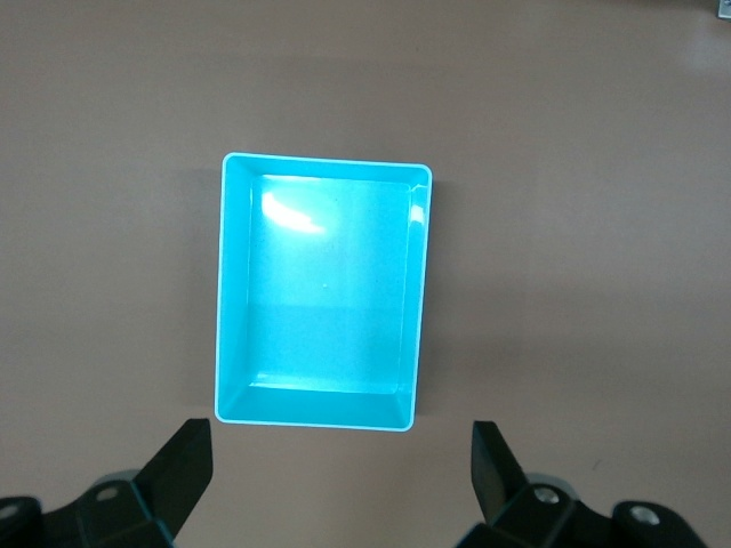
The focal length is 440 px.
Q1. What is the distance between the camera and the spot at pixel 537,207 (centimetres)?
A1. approx. 62.1 centimetres

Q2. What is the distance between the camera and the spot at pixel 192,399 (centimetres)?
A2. approx. 63.3 centimetres

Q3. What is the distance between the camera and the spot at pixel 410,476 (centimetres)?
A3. approx. 65.4 centimetres

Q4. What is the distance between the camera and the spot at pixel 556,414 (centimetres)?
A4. approx. 65.2 centimetres

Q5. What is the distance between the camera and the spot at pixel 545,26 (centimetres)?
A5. approx. 59.8 centimetres

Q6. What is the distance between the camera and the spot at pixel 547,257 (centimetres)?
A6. approx. 62.8 centimetres

